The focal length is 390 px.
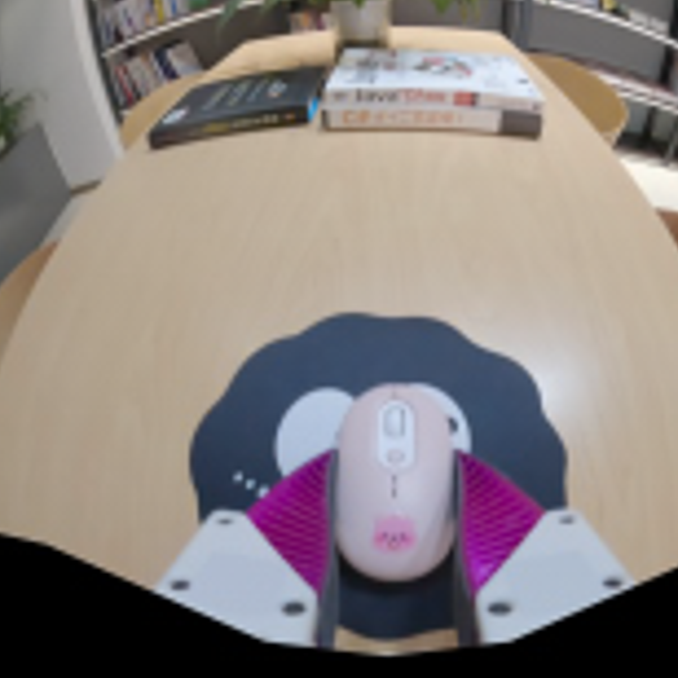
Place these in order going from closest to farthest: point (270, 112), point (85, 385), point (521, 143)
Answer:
1. point (85, 385)
2. point (521, 143)
3. point (270, 112)

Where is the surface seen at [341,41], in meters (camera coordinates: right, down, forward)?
(-0.014, -0.496, 0.507)

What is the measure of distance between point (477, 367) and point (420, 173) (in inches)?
8.58

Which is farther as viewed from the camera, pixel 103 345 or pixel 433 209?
pixel 433 209

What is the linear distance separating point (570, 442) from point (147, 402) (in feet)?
0.915

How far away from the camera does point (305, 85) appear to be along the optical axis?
1.476ft

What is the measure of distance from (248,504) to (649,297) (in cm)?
33.3

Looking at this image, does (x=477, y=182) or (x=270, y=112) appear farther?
(x=270, y=112)

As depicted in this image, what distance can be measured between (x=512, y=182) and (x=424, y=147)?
107 millimetres

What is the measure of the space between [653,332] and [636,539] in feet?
0.528

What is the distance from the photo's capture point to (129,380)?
0.851 ft

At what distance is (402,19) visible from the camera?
1425 mm

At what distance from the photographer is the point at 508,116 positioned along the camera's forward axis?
36.6 centimetres

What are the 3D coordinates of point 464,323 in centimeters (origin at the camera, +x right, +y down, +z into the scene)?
(8.4, -1.0, 25.1)

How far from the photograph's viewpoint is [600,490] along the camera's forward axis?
0.575 ft

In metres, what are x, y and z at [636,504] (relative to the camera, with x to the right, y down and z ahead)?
(0.173, 0.107, 0.164)

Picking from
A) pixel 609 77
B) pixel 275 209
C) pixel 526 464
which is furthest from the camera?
pixel 609 77

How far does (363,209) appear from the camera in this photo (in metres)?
0.327

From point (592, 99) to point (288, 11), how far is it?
5.144 feet

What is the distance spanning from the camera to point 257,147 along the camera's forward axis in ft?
1.363

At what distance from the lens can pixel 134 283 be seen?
314mm

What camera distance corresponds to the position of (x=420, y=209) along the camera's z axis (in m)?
0.321
